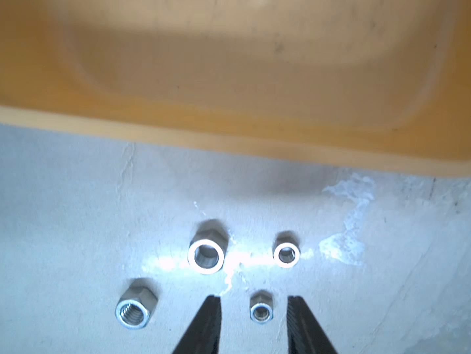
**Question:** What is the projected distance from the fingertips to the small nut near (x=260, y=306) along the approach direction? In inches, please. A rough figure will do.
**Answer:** 2 in.

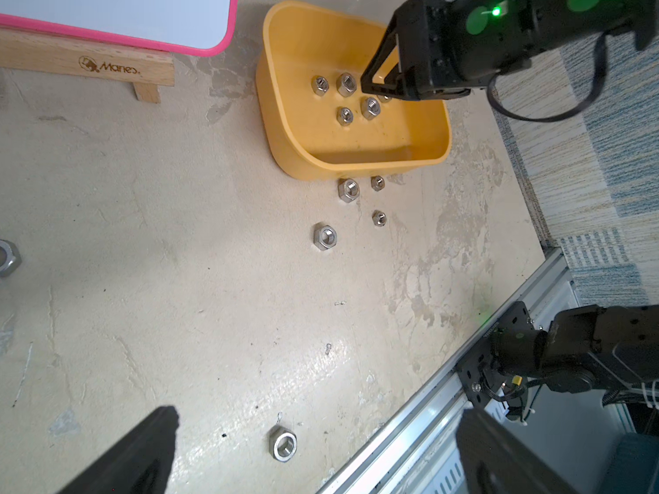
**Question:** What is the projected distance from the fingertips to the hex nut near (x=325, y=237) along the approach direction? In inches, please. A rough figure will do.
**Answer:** 10 in.

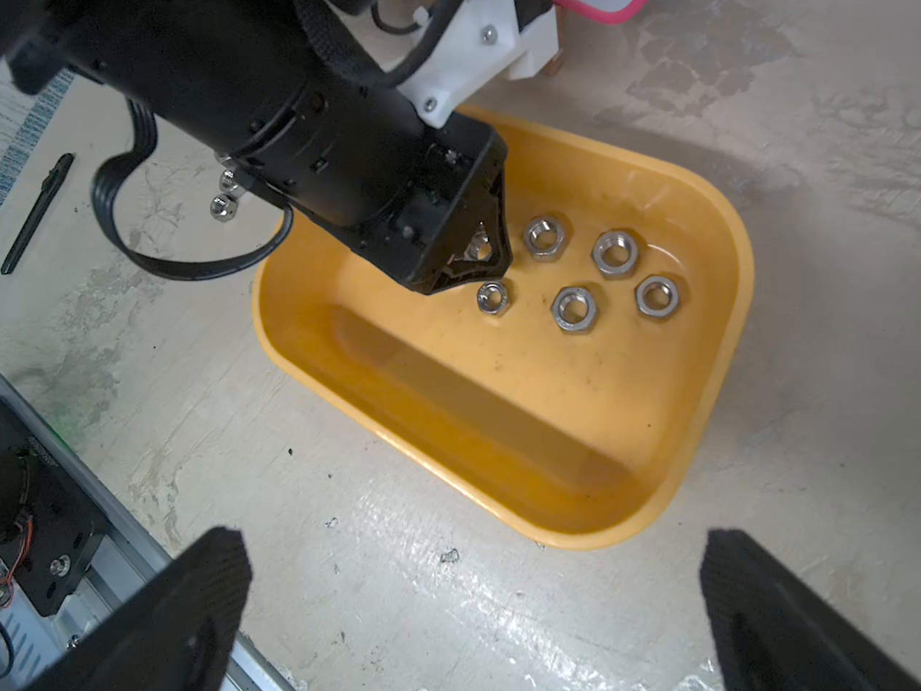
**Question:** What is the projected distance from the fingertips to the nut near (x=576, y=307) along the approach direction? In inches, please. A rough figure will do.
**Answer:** 7 in.

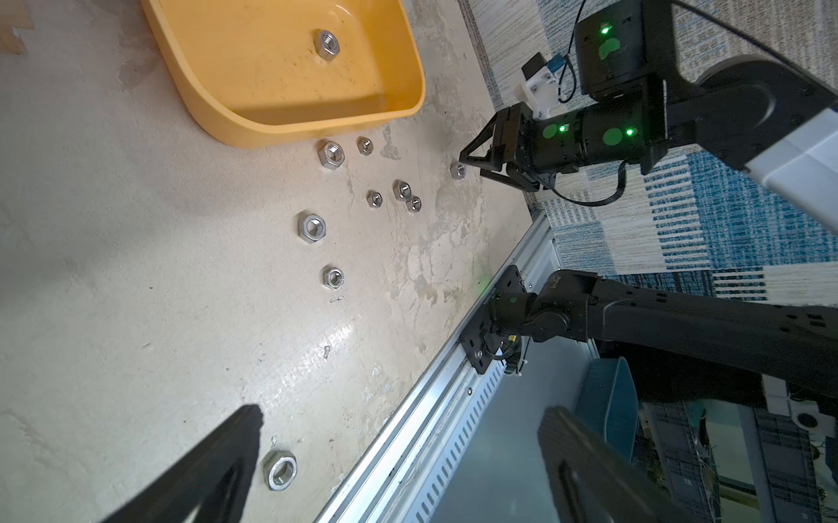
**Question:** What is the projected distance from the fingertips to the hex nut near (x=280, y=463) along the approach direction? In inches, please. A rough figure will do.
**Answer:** 3 in.

